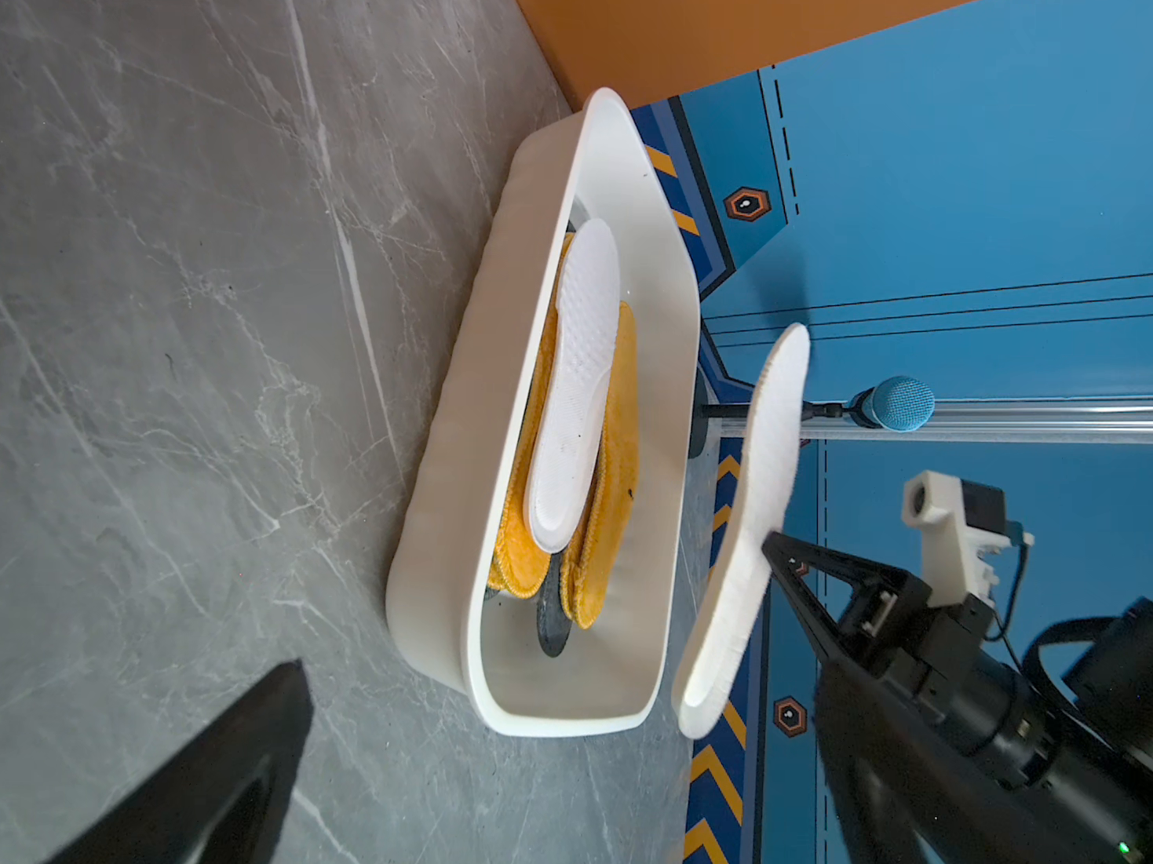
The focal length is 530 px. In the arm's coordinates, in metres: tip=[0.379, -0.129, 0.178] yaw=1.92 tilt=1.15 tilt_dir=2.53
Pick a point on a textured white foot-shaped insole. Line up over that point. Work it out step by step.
Textured white foot-shaped insole: at (570, 430)
Going straight down, the gripper lands at: (132, 580)
Offset right in the image ≈ 0.193 m
Offset up in the image ≈ 0.048 m
Image right, in the arm's axes = (cos(yaw), sin(yaw)) = (cos(1.92), sin(1.92)) = (-0.342, 0.940)
Image up, in the arm's axes = (-sin(yaw), cos(yaw)) = (-0.940, -0.342)
Move = offset right × image right + offset up × image up = 0.193 × (-0.342, 0.940) + 0.048 × (-0.940, -0.342) = (-0.111, 0.165) m
Target = tip + move = (0.379, -0.129) + (-0.111, 0.165) = (0.268, 0.036) m
Distance to move = √((-0.111)² + 0.165²) = 0.199 m
Lined up to begin with (within 0.02 m)? 0.199 ≥ 0.02, so no
